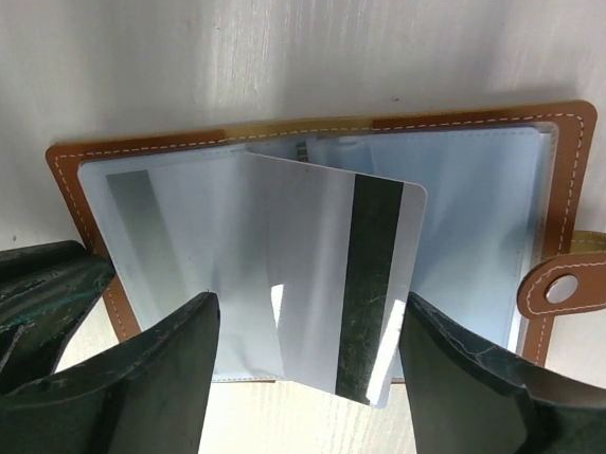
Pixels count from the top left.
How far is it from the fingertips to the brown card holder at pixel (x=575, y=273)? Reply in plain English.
Straight-line range from the fingertips to the brown card holder at pixel (x=575, y=273): 8.5 centimetres.
